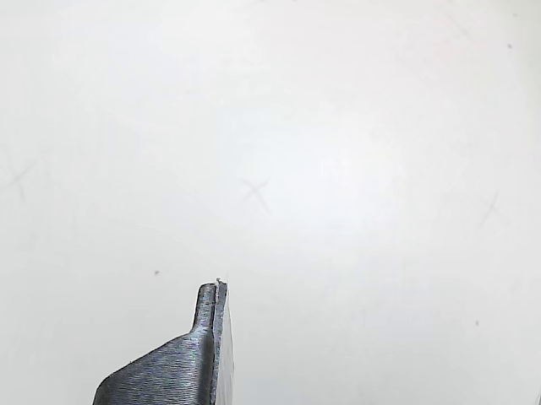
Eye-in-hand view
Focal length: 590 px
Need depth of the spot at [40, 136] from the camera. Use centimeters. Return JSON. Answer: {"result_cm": 24.0}
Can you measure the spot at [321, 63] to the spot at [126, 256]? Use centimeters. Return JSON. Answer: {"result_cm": 12.8}
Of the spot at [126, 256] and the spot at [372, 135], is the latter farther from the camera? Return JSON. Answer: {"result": true}
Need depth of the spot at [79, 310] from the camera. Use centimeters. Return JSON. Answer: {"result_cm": 21.2}
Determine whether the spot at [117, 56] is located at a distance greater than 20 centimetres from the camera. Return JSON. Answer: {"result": true}
